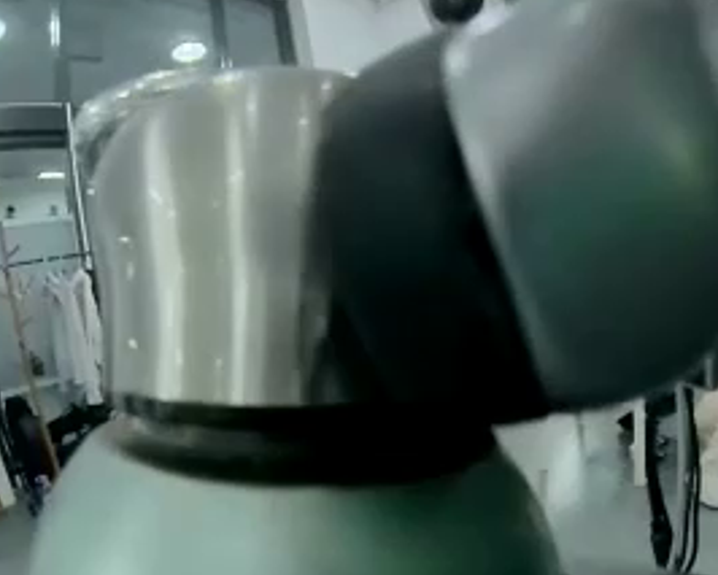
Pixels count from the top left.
Tell me which of the spot at pixel <160, 47> and the spot at pixel <28, 462> sits nearer to the lens. the spot at pixel <28, 462>
How far does the camera sit from the spot at pixel <252, 39>, in metres? approx. 4.39 meters
What distance separates the spot at pixel <98, 52> from the camera, in metres? approx. 2.95 meters
